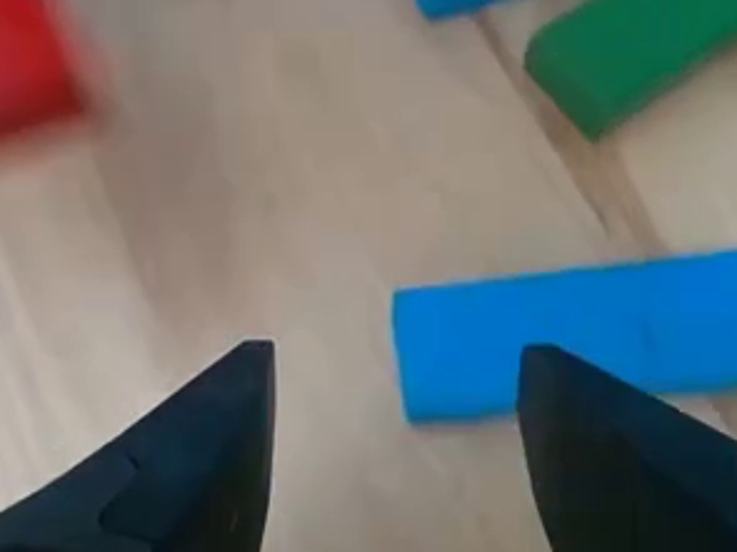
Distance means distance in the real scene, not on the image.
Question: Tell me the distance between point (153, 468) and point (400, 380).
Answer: 0.087 meters

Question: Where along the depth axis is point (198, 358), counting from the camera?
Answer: 0.166 meters

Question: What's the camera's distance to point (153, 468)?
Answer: 0.070 meters

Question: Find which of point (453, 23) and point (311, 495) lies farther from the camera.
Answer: Point (453, 23)

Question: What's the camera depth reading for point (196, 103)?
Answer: 0.184 meters

